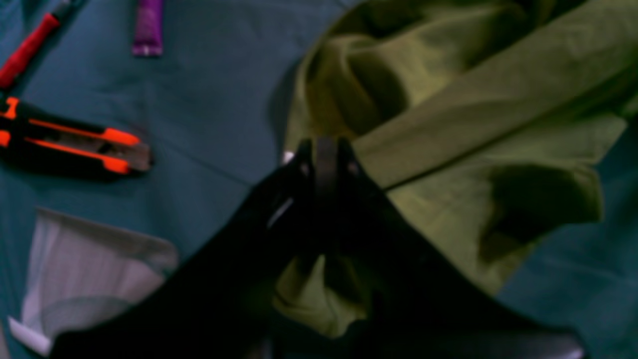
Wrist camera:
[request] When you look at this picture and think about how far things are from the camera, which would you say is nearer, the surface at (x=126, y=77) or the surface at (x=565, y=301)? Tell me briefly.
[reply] Should be the surface at (x=565, y=301).
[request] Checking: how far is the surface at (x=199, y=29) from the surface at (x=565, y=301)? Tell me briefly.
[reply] About 33.1 cm.
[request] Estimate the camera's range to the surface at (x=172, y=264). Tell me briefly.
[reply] 19.2 cm or so.
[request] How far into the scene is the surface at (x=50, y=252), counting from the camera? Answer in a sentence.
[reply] The depth is 19.9 cm.
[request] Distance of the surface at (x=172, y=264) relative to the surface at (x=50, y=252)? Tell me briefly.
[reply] Approximately 9.7 cm.
